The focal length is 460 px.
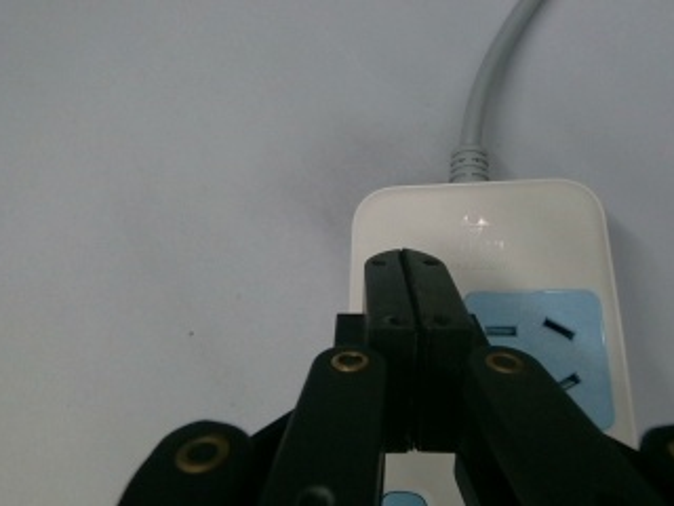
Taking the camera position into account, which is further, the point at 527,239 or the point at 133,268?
the point at 133,268

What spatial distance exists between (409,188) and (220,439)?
0.10 metres

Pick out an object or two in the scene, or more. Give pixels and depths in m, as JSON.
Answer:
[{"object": "strip", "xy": [481, 226], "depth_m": 0.127}]

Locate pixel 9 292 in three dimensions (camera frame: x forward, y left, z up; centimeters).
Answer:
(19.4, 13.6, -1.6)

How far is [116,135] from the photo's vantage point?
0.679 feet

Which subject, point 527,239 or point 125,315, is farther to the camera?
point 125,315

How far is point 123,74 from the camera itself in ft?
0.72

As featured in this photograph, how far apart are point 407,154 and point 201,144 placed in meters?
0.09

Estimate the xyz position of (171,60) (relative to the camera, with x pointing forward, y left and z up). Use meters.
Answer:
(0.214, 0.076, 0.089)

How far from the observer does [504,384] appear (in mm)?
64

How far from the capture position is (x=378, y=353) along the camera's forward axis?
0.07m

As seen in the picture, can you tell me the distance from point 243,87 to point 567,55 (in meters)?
0.13

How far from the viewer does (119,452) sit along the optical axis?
0.16 m

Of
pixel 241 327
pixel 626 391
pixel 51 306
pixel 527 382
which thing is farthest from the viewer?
pixel 51 306

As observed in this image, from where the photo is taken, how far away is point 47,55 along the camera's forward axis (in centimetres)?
23.5

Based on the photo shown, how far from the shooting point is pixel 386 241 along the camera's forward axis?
0.13 metres

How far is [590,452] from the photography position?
0.166 feet

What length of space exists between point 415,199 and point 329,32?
4.12 inches
